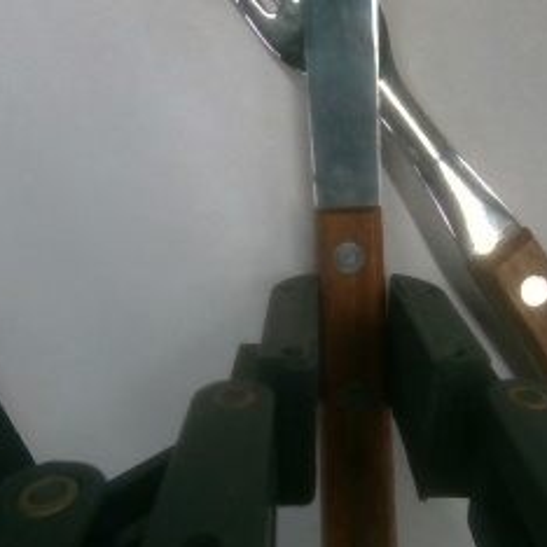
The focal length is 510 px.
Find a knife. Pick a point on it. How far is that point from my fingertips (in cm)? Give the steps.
Where the fingertips would meet: at (348, 310), depth ≈ 11.2 cm
Knife: at (328, 40), depth ≈ 8.3 cm
Forward = object depth − fingertip depth = 8.3 − 11.2 = -2.9 cm
Right of the fingertips ≈ -0.5 cm
Down from the fingertips ≈ -4.6 cm
Distance = √(forward² + right² + down²) = √((-2.9)² + (-0.5)² + (-4.6)²) = 5.5 cm
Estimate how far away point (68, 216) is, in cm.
10.9
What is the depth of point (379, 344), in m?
0.088
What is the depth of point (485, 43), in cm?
10.9
